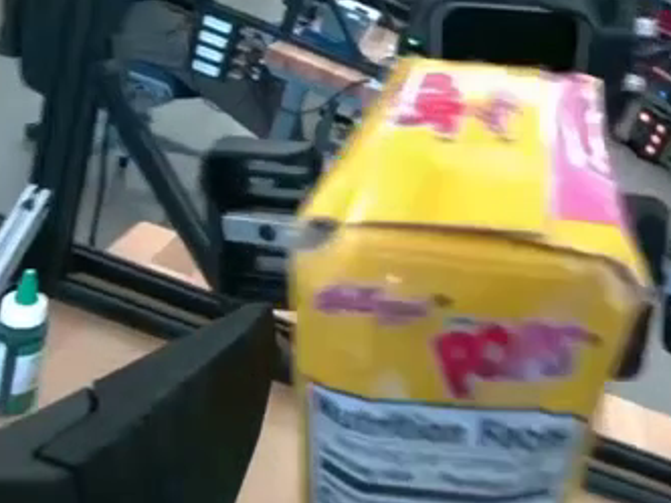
| the surface at x=471, y=45 depth from viewpoint (cm) | 19 |
| lens-to-surface at x=106, y=308 distance (cm) | 66 |
| the surface at x=380, y=75 z-depth (cm) | 184 |
| the surface at x=411, y=279 depth estimate (cm) | 7 |
| closest between the surface at x=585, y=170 and the surface at x=257, y=411 | surface at x=585, y=170 |
| est. distance the surface at x=257, y=411 to the surface at x=106, y=308 (cm) | 60 |
| d(the surface at x=585, y=170, the surface at x=43, y=209) (cm) | 60 |
